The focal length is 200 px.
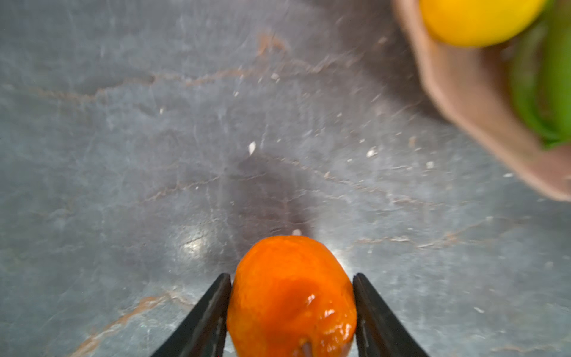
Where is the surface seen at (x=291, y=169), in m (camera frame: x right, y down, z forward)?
(0.002, -0.002, 0.127)

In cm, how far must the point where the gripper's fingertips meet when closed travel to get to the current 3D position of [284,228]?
4.0

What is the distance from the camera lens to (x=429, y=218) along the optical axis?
0.147m

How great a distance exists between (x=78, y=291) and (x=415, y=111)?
0.762 ft

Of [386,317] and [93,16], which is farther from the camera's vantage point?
[93,16]

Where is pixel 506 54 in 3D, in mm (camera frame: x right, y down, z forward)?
(133, -67, 121)

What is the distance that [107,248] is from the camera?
0.374ft

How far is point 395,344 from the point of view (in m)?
0.062

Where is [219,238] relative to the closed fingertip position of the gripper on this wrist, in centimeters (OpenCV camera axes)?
(-4.2, -1.3, 3.0)

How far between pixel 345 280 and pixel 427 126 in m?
0.117

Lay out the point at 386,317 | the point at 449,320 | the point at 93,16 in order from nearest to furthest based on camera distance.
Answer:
the point at 386,317 → the point at 93,16 → the point at 449,320

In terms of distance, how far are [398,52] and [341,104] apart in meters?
0.050

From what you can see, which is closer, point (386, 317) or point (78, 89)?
point (386, 317)

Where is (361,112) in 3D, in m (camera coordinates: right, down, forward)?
(0.048, -0.037, 0.131)

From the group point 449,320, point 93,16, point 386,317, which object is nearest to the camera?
point 386,317

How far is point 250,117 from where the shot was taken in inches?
4.76

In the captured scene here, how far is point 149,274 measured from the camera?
11.9cm

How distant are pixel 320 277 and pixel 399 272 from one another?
0.331 feet

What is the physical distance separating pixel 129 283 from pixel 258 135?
112 millimetres

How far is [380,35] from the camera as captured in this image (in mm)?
128

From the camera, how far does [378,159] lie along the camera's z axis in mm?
136

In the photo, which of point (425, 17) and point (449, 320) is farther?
point (449, 320)

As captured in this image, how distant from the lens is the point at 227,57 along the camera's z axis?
116mm

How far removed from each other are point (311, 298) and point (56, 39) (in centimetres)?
17.0

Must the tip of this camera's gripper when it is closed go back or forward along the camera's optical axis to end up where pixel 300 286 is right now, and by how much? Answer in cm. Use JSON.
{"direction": "back", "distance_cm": 1.9}

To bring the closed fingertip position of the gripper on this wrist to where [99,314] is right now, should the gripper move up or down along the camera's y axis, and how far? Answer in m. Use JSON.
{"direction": "down", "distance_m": 0.027}

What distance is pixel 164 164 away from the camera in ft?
0.379
